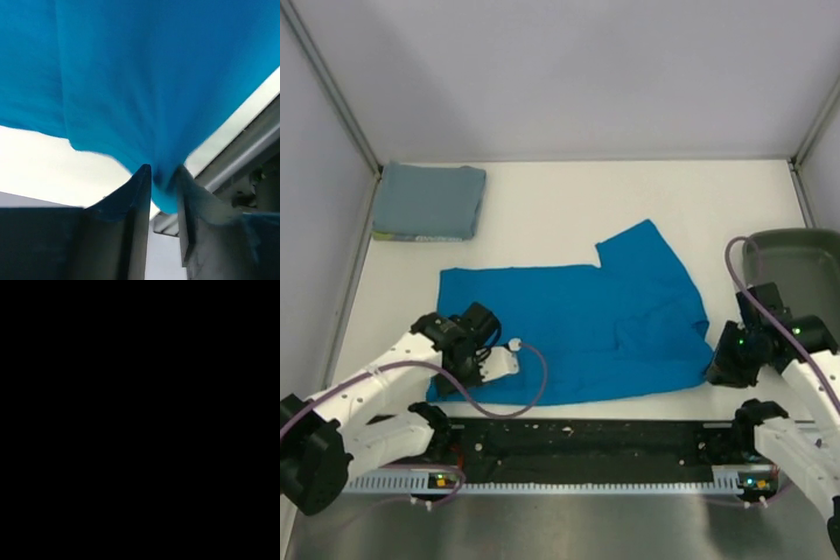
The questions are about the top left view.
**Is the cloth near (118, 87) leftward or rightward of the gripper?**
Looks like left.

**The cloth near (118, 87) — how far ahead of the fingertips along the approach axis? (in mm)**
The cloth near (118, 87) is 36 millimeters ahead.

